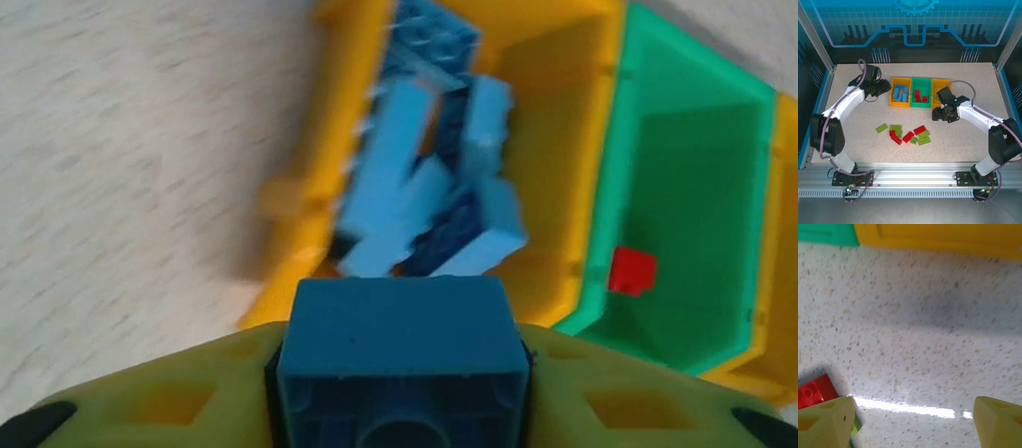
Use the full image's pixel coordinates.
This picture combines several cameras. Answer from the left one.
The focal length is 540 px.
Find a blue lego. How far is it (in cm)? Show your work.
Pixel: (404, 387)
Edges: (276, 379), (528, 379)
Span in the image = 528 - 276 = 252 px
Real span ≈ 3.3 cm
Distance = focal length × real span / span in the image = 540 × 3.3 / 252 = 7.1 cm
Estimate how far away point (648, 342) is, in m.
0.302
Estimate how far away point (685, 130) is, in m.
0.322
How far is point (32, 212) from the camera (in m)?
0.202
